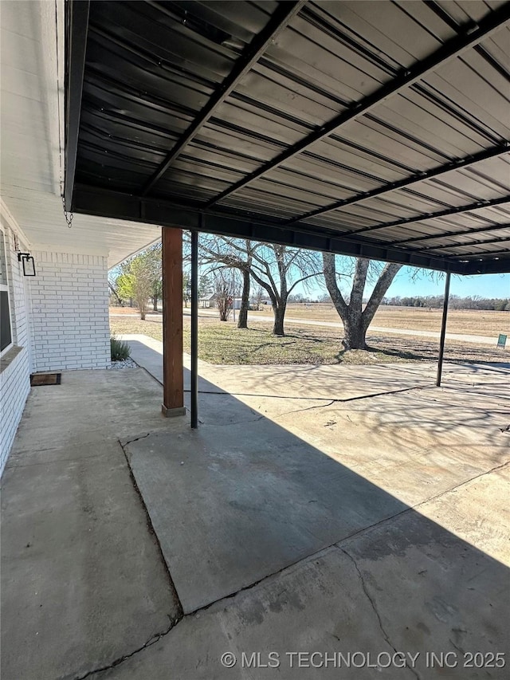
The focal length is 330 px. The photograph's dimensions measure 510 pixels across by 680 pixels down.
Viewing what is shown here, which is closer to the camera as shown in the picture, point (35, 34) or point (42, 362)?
point (35, 34)

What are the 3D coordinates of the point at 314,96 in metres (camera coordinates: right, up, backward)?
(0.33, 1.34, -1.82)

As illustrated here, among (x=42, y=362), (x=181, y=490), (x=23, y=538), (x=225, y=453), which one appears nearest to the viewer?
(x=23, y=538)

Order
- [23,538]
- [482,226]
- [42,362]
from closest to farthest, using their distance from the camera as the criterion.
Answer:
[23,538] → [482,226] → [42,362]

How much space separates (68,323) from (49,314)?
0.39 metres

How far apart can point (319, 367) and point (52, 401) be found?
626 centimetres

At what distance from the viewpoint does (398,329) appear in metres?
22.5

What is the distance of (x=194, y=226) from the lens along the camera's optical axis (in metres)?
3.90

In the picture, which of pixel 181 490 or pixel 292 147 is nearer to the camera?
pixel 292 147

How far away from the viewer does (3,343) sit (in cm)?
385

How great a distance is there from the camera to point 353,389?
264 inches

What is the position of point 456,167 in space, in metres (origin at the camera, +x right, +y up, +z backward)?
(1.62, 1.40, -2.65)

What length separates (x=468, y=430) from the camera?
183 inches

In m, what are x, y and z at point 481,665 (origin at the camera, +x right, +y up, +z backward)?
(1.08, -1.55, -1.57)

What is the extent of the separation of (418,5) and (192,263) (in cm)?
318

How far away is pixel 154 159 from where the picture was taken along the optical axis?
2584mm

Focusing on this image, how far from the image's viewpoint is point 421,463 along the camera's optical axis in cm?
359

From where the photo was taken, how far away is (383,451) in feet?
12.7

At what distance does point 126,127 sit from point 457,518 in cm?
376

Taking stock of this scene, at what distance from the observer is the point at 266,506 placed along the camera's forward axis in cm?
272

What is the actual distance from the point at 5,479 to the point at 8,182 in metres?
2.72

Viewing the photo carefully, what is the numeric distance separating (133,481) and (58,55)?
118 inches

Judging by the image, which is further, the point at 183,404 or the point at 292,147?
the point at 183,404
